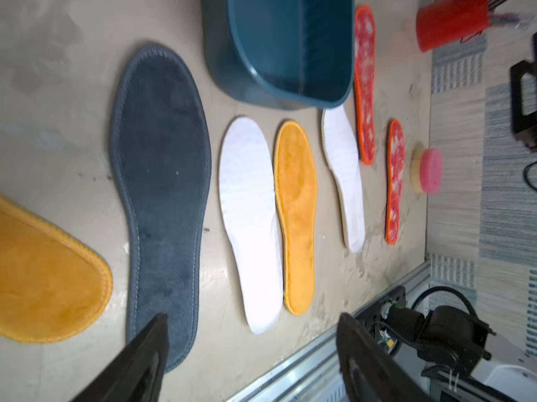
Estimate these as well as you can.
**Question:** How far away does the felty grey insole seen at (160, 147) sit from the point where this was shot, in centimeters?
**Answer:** 18.6

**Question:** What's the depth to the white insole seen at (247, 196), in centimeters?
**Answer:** 24.8

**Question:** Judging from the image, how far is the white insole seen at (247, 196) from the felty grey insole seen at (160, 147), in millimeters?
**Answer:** 101

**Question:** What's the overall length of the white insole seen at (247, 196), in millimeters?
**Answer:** 233

